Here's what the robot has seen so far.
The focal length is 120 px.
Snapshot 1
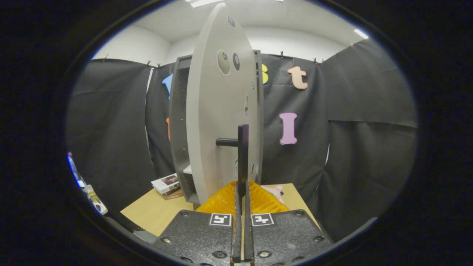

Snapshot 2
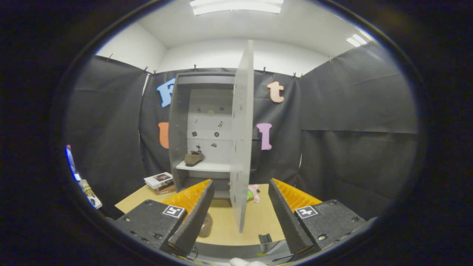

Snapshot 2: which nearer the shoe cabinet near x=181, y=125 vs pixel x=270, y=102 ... The shoe cabinet near x=181, y=125.
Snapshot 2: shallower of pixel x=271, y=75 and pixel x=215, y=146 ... Pixel x=215, y=146.
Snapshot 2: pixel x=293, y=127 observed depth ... 1193 mm.
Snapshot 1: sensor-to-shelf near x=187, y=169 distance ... 543 mm.
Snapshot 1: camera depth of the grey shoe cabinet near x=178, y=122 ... 503 mm.
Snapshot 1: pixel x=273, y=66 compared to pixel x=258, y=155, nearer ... Pixel x=258, y=155.
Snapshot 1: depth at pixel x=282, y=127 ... 977 mm.
